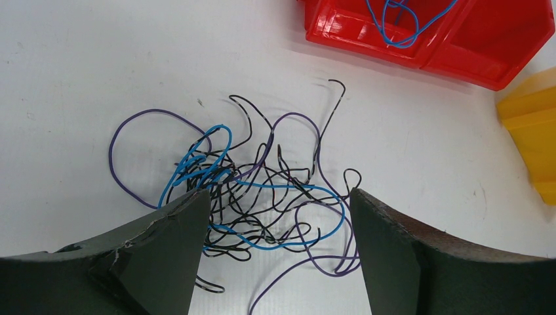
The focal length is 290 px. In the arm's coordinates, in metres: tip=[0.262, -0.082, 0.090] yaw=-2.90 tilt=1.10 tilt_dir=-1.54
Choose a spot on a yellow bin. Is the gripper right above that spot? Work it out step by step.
Yellow bin: pixel (528, 107)
Where the gripper would land: (243, 200)
Error right in the image ~ 0.318 m
Error up in the image ~ 0.106 m
Image right, in the arm's axes = (cos(yaw), sin(yaw)) = (cos(-2.90), sin(-2.90)) = (-0.971, -0.239)
Image up, in the arm's axes = (-sin(yaw), cos(yaw)) = (0.239, -0.971)
Move = error right * image right + error up * image up = 0.318 * (-0.971, -0.239) + 0.106 * (0.239, -0.971) = (-0.283, -0.179) m
Goal = tip + move = (0.262, -0.082) + (-0.283, -0.179) = (-0.021, -0.261) m
Distance to move = sqrt((-0.283)**2 + (-0.179)**2) = 0.335 m
Lined up (within 0.02 m)? 0.335 >= 0.02, so no
